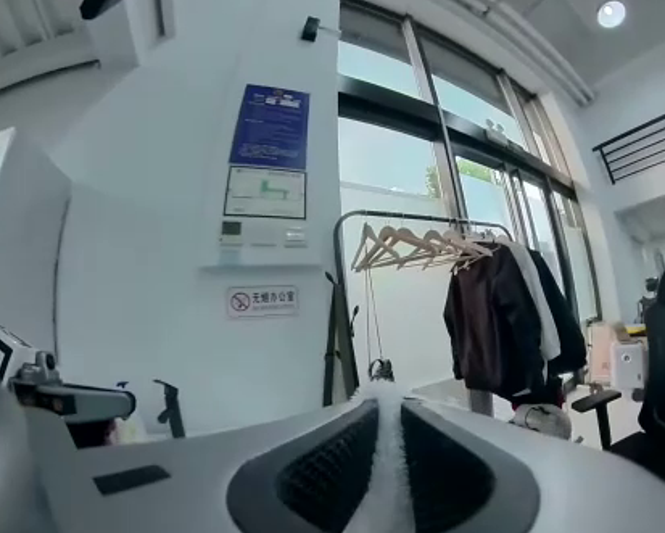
### The spot at pixel column 200, row 216 is how far from the camera? [mm]
about 887mm

### In this image, is the spot at pixel column 194, row 287 over 500mm away from the camera? Return a boolean.
true

### Does the coat rack @ column 508, row 311 sit beyond the 400mm mark from the camera? Return a boolean.
true

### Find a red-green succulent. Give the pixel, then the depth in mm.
No red-green succulent in view, so I can't say.

